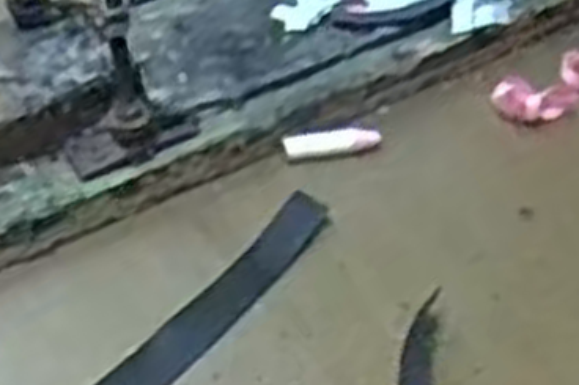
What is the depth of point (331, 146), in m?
0.492
